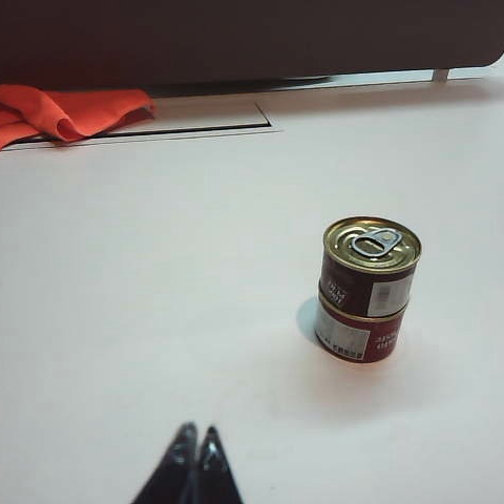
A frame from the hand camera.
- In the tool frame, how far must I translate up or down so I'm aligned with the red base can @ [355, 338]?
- down 10.2 centimeters
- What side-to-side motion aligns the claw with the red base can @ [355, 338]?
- right 7.2 centimeters
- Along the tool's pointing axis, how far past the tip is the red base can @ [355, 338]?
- approximately 15.8 centimeters
